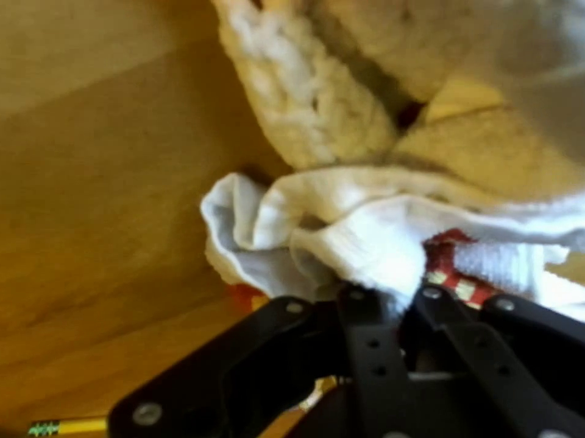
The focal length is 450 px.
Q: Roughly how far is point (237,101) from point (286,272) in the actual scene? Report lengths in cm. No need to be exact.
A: About 6 cm apart.
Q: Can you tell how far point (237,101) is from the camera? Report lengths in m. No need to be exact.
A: Roughly 0.13 m.
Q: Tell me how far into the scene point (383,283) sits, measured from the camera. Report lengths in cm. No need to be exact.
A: It's 12 cm away.
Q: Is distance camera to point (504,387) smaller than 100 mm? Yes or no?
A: Yes.
